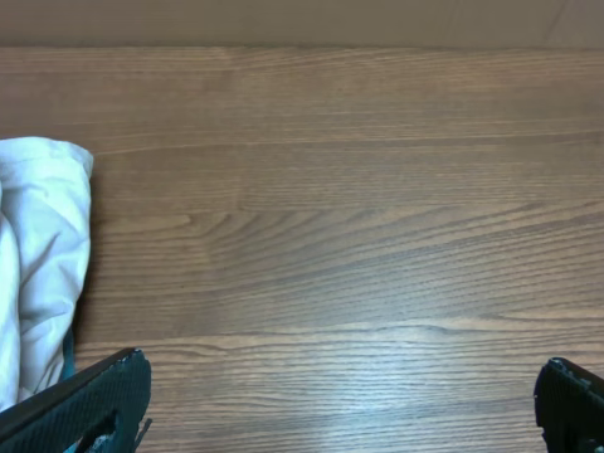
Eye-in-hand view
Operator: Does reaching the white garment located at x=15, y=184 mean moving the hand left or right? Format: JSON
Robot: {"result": "left"}
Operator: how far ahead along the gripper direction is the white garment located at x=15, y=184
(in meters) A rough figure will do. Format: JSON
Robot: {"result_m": 0.25}
